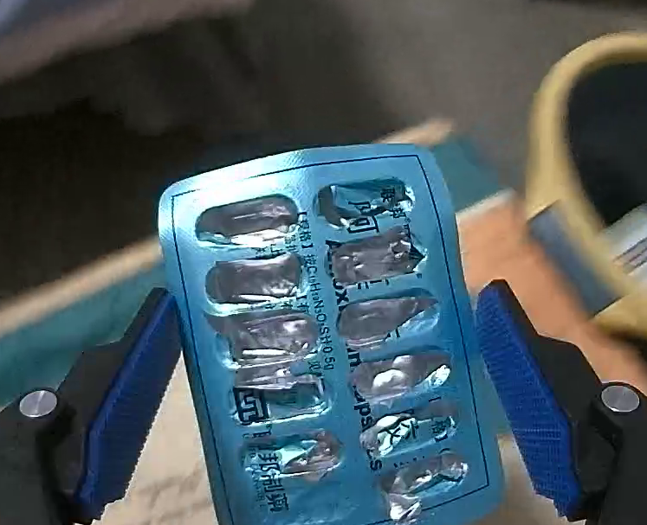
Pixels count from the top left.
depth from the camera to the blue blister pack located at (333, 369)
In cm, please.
11.5 cm
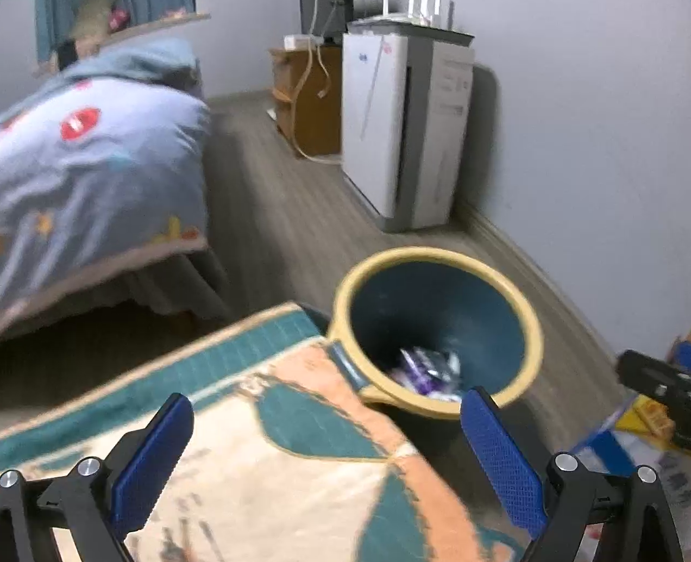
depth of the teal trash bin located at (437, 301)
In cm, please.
51.5 cm
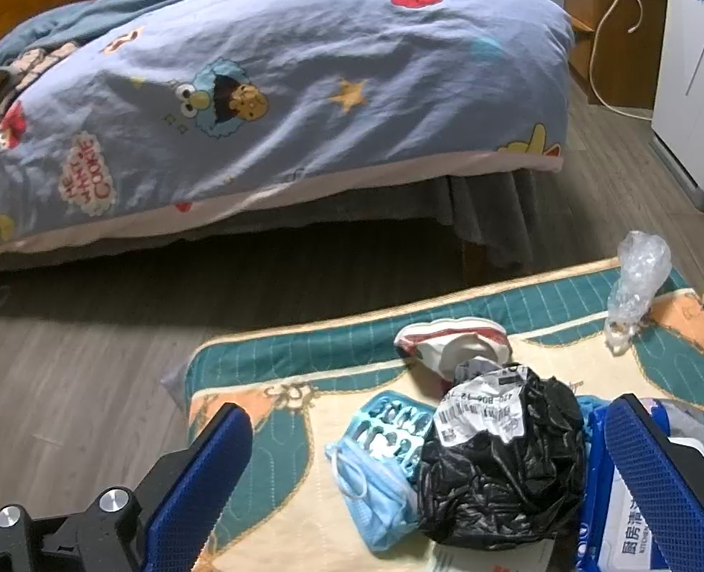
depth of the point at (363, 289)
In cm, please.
79.7 cm
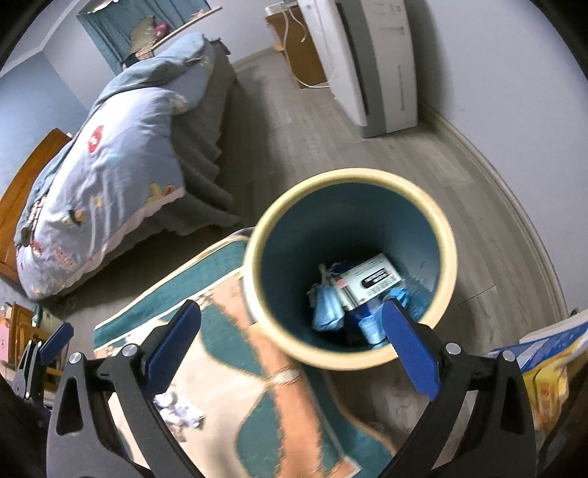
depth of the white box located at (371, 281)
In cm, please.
40.2 cm
